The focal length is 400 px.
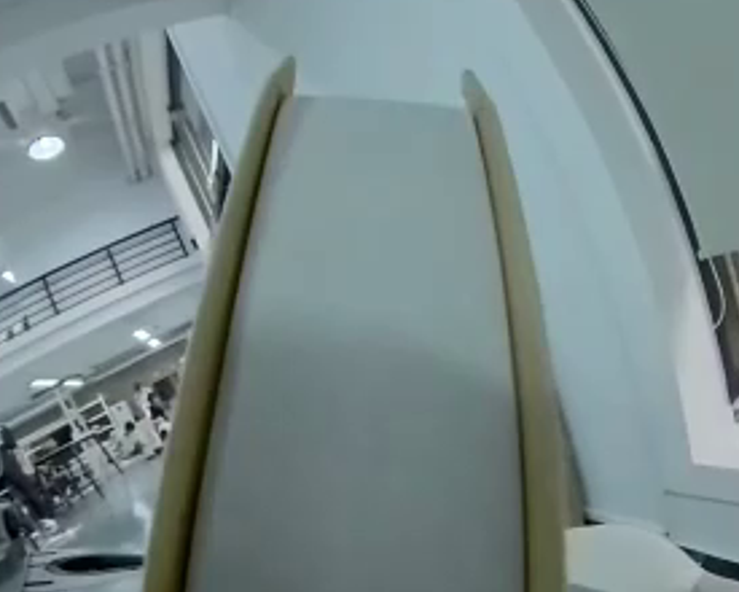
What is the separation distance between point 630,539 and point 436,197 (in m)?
0.752

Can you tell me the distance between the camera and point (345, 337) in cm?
7.2

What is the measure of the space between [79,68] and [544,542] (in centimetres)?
677.7

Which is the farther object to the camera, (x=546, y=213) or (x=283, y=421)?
(x=546, y=213)

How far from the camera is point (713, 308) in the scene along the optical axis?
32.46 inches

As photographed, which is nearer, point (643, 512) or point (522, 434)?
point (522, 434)

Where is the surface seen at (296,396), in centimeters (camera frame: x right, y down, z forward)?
(-1.2, 1.7, 6.6)

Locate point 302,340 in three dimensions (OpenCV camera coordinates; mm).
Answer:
(-12, 8, 71)

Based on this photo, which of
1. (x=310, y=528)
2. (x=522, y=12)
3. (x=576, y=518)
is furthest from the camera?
(x=576, y=518)

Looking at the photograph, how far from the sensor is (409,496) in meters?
0.060

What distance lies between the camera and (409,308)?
0.076m

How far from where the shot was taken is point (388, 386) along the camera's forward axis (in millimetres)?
69

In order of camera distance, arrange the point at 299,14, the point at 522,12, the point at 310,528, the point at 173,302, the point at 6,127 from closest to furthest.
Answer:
the point at 310,528
the point at 522,12
the point at 299,14
the point at 6,127
the point at 173,302

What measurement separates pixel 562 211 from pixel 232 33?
201.3 centimetres

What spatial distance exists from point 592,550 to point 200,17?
2.581m

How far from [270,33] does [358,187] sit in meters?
2.015

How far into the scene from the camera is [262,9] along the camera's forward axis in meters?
1.645

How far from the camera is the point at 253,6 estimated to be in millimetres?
1683

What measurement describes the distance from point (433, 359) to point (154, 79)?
241.93 inches

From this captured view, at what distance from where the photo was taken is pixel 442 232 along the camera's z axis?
8.6 centimetres

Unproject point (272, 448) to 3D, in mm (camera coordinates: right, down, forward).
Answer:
(-16, 25, 62)

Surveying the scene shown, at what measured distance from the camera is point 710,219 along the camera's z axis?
0.754 meters

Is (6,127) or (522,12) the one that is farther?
(6,127)
